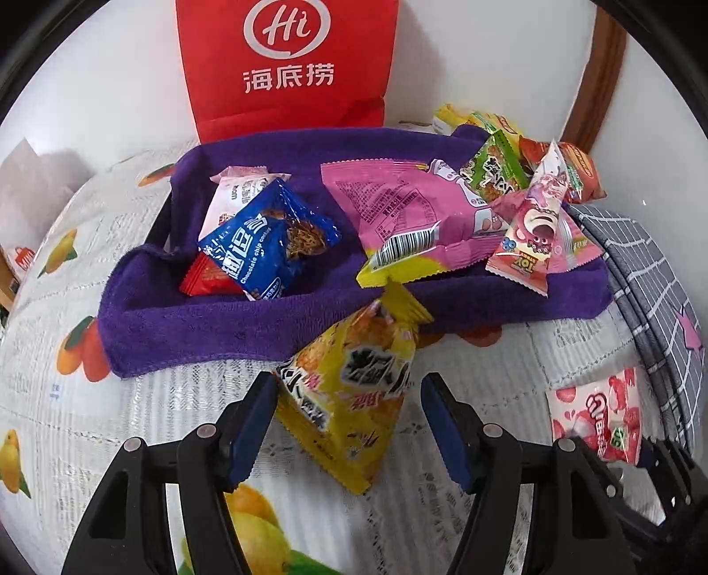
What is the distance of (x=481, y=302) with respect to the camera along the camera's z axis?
0.430 feet

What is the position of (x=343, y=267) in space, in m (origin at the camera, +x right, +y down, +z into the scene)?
(-0.004, -0.024, 0.167)

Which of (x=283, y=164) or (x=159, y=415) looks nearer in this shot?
(x=159, y=415)

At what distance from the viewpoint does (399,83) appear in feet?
1.008

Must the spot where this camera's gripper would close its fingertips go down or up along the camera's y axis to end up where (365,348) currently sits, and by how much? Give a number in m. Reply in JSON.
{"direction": "up", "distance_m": 0.023}

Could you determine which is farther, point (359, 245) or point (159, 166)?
point (159, 166)

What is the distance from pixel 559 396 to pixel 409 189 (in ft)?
0.508

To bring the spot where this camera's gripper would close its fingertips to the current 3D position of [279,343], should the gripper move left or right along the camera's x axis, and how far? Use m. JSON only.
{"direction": "left", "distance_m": 0.031}

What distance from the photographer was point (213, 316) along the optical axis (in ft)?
0.351

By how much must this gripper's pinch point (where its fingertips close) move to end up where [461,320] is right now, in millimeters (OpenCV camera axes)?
(61, -28, 9)

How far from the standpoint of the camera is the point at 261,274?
0.120 metres

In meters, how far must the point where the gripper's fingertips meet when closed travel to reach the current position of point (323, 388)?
0.041

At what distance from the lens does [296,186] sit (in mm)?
213

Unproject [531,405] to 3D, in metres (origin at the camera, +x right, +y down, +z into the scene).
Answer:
(0.106, 0.057, 0.125)

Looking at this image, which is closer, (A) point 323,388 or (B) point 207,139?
(A) point 323,388

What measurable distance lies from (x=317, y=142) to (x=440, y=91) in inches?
10.85

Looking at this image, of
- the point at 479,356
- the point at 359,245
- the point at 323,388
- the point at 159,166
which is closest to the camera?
the point at 323,388

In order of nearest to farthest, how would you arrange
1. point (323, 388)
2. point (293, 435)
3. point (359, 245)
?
point (323, 388) → point (293, 435) → point (359, 245)

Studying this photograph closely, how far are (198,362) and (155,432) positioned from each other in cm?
4.8

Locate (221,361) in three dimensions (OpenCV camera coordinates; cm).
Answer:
(-6.7, 2.8, 13.1)

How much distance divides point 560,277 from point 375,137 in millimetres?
211

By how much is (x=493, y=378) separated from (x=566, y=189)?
0.148m

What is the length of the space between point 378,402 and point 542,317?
14.0 cm

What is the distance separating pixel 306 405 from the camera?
0.100 m

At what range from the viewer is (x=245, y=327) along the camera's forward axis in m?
0.112

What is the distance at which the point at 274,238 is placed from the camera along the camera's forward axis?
0.406ft

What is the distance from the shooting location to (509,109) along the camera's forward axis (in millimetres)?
341
